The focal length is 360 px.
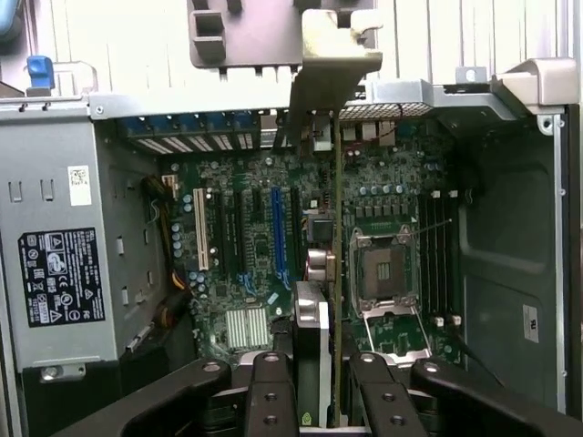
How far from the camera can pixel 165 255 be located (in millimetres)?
379

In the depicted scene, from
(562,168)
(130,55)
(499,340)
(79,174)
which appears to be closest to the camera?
(79,174)

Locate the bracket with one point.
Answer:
(324,82)

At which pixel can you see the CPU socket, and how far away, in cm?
[383, 269], 40.3 cm

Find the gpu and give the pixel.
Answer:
[338,272]

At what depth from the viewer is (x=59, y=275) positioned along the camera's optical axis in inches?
9.34

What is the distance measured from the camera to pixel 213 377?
0.310ft

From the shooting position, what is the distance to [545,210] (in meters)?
0.273

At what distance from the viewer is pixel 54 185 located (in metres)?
0.234

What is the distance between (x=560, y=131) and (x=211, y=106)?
0.249 meters

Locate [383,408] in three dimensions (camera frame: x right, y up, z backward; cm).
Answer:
(2.1, -4.1, -8.0)

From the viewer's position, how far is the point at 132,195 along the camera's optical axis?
0.299 meters

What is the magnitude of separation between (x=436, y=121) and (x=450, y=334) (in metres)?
0.240

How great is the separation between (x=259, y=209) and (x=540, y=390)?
299 mm

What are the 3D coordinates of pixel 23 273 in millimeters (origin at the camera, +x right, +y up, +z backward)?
(-177, -34, -235)

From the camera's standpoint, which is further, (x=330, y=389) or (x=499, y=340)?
(x=499, y=340)

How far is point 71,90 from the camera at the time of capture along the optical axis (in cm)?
24.4

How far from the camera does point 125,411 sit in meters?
0.079

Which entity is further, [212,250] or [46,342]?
[212,250]

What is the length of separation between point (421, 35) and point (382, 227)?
23.0 centimetres
